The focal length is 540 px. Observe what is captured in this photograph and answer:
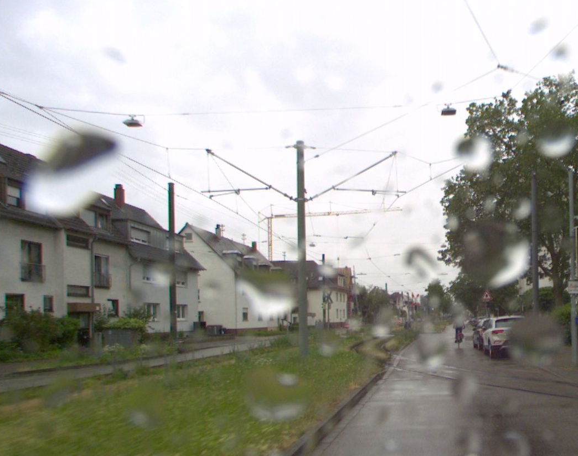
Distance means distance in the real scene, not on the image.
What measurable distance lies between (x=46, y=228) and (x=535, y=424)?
3170 centimetres

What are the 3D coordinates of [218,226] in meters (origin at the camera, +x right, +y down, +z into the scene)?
(-7.23, 0.12, 66.31)

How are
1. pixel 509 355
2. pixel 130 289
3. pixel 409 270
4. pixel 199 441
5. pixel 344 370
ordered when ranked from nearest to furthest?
pixel 199 441, pixel 344 370, pixel 509 355, pixel 130 289, pixel 409 270

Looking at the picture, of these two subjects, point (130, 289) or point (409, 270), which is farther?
point (409, 270)

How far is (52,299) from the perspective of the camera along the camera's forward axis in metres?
33.5

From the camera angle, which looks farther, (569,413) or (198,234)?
(198,234)

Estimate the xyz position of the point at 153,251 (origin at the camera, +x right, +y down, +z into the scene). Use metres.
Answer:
(-9.41, 1.99, 44.19)

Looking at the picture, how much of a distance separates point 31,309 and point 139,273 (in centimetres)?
1047

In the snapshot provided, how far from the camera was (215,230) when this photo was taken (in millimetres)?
66079

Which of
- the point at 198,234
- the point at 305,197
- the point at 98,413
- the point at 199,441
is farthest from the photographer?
the point at 198,234

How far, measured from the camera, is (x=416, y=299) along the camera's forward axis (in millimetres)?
54318

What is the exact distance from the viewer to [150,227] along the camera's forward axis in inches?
1767

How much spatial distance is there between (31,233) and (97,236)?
506 cm

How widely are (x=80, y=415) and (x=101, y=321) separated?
28942 mm

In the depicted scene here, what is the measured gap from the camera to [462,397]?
9223 millimetres

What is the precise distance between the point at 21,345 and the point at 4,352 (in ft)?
5.68

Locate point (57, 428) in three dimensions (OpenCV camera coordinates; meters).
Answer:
(-2.41, 2.17, 6.40)

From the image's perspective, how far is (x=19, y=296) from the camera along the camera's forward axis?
31.4m

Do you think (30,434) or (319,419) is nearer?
(30,434)

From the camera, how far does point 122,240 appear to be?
4017cm

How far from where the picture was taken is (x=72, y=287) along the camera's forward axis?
34.6 meters

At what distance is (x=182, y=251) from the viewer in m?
50.4

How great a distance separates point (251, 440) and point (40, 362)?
19.6 metres
